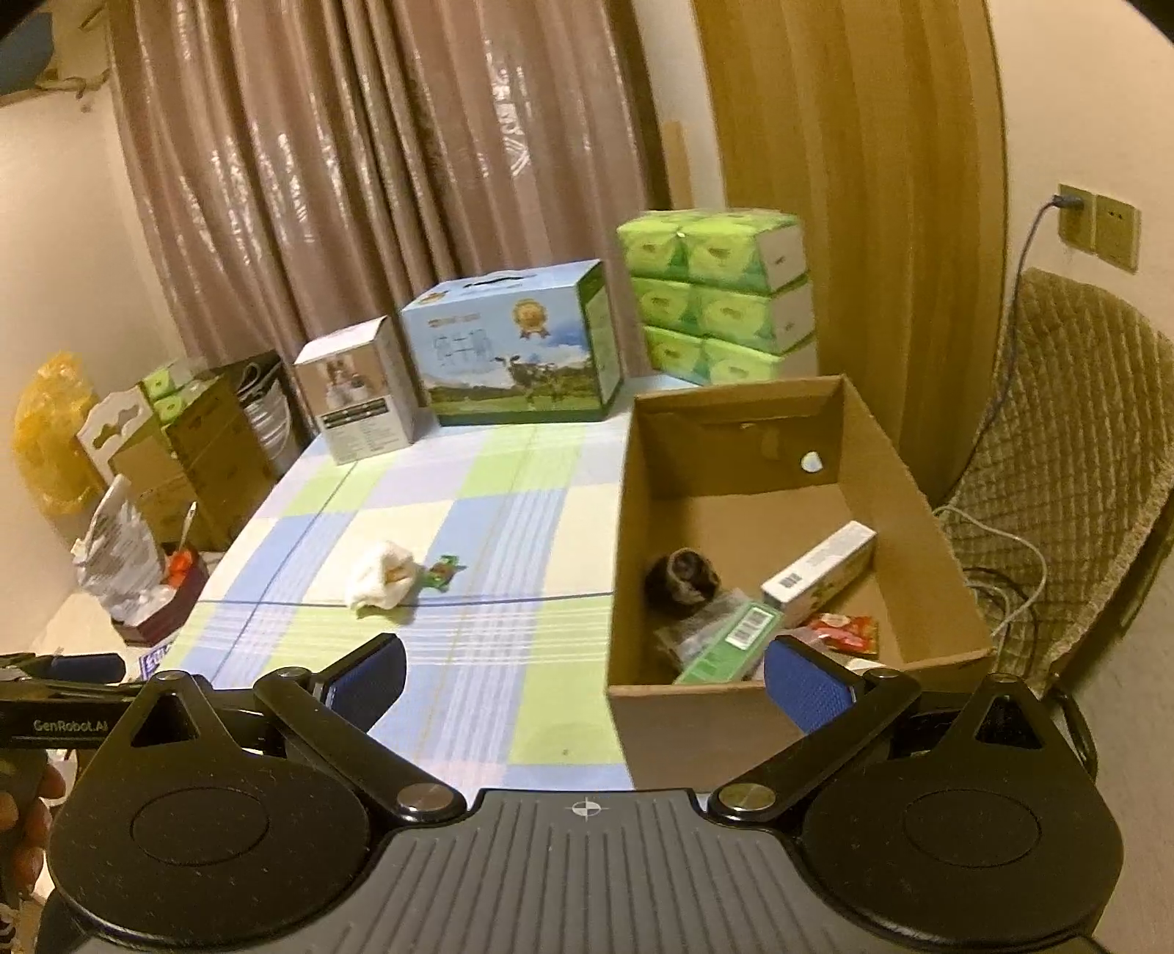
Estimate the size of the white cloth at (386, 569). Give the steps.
Real size: about 6.9 cm
Opposite edges: (368, 606), (399, 545)
Size in the image = sqrt((399 - 368)^2 + (606 - 545)^2) = 68 px
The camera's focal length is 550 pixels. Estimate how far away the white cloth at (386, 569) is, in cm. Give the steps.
Depth = focal length * real size / size in the image = 550 * 6.9 / 68 = 55.8 cm
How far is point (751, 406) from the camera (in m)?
0.515
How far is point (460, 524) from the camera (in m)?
0.646
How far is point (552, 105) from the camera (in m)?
1.260
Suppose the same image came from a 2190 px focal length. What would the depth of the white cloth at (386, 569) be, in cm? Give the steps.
Depth = focal length * real size / size in the image = 2190 * 6.9 / 68 = 222.2 cm
